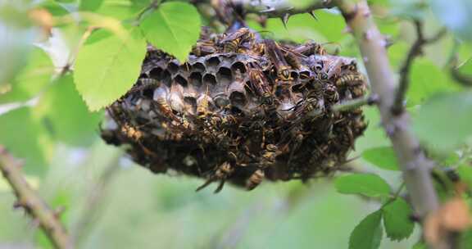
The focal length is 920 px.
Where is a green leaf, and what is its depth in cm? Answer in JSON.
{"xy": [108, 67], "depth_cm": 36.1}
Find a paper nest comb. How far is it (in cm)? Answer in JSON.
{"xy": [241, 111], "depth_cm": 38.3}
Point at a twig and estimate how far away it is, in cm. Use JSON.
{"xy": [410, 62], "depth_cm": 28.4}
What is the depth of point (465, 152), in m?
0.342
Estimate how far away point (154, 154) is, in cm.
42.4
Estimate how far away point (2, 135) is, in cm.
50.2
